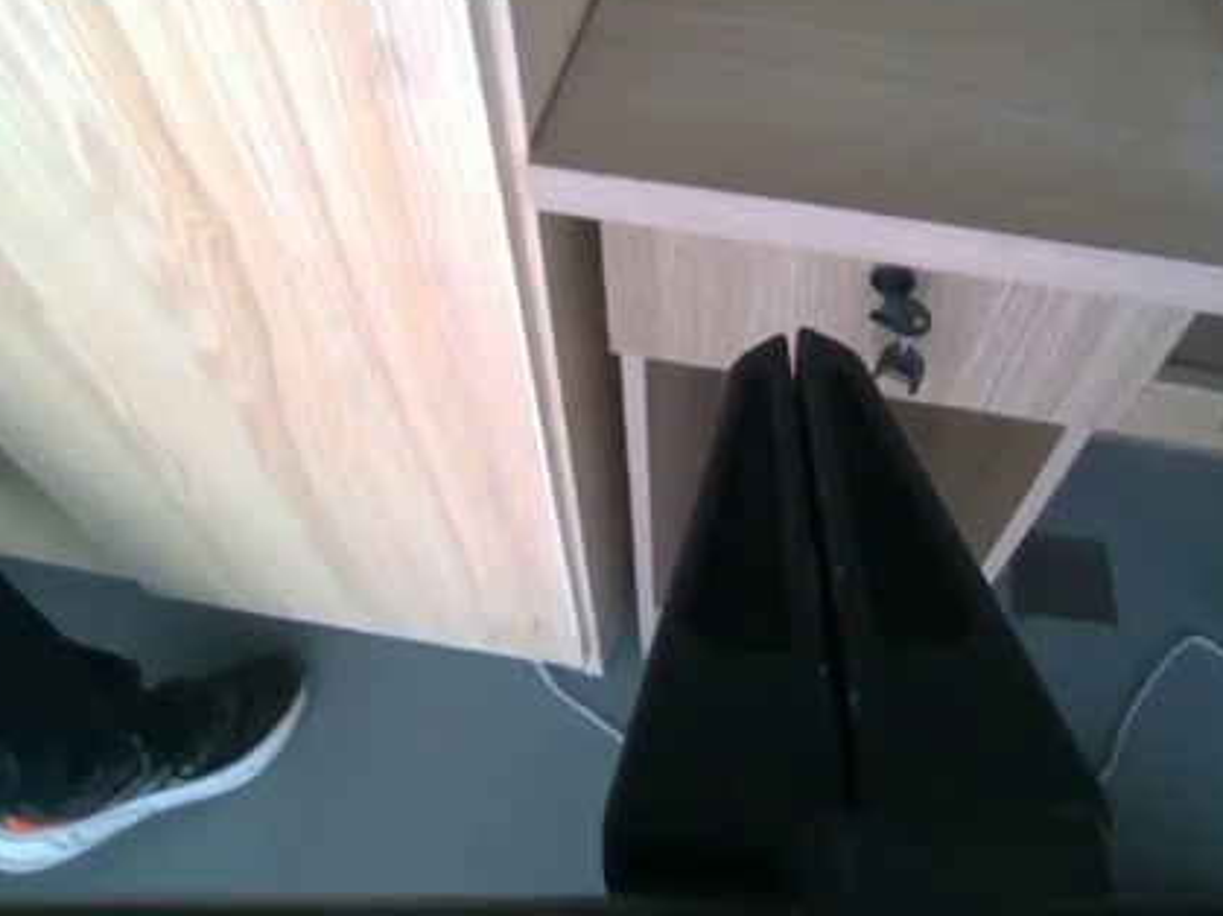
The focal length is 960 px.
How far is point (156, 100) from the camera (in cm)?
38.6
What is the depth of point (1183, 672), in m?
1.000
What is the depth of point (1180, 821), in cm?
92.7
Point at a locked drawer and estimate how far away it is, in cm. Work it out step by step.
Position in the image: (1031, 351)
Opposite edges: (608, 288), (1153, 371)
Size in the image = √((1153 − 608)² + (371 − 288)²) = 551 px
Real size ≈ 27.3 cm
Depth = focal length × real size / size in the image = 960 × 27.3 / 551 = 47.6 cm
